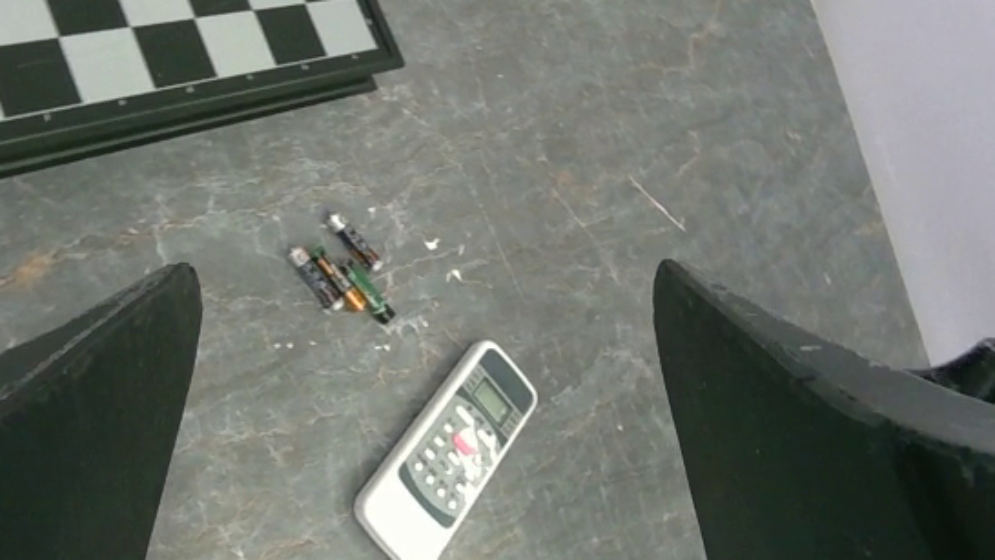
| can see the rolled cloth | no |
